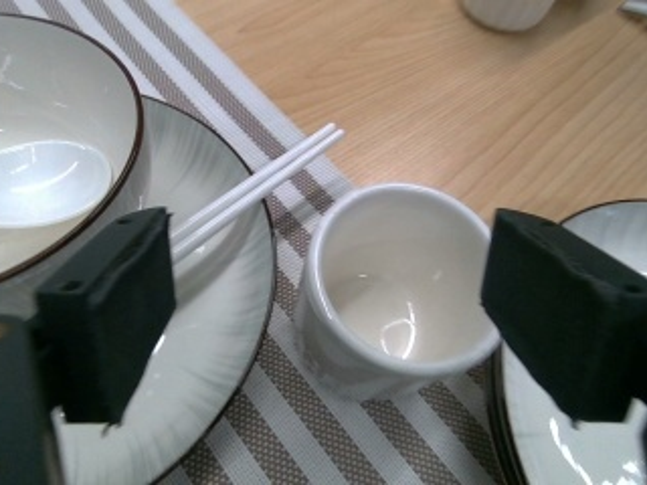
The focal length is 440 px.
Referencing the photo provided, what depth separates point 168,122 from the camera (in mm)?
197

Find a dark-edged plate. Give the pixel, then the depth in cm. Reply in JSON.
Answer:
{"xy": [207, 354], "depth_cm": 16.8}

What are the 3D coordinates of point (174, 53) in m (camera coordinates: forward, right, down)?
(0.255, -0.089, -0.113)

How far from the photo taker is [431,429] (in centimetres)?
17.9

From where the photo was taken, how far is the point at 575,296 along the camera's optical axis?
7.8 cm

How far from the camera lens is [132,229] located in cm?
8.8

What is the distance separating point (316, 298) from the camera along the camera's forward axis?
13.0 centimetres

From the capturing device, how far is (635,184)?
0.258 meters

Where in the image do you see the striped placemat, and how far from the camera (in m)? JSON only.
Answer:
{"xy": [298, 425], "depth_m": 0.172}

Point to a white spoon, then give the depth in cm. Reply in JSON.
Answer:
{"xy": [3, 186], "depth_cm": 15.8}

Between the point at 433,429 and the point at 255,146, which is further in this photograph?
the point at 255,146

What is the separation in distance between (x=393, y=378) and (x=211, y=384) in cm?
6.6

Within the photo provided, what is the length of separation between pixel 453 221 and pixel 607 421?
8.8 cm

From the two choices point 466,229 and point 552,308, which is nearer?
point 552,308

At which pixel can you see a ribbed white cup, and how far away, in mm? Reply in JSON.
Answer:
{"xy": [393, 294], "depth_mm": 204}

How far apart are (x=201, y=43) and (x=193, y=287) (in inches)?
6.38

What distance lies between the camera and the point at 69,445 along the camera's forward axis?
14.9 cm

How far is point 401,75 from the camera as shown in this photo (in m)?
0.272

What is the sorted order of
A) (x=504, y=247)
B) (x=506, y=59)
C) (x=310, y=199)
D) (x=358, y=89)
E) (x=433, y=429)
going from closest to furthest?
(x=504, y=247) < (x=433, y=429) < (x=310, y=199) < (x=358, y=89) < (x=506, y=59)

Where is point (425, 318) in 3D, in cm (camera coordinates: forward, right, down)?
(19.4, 4.4, 3.3)

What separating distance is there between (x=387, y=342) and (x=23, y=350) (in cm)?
15.2
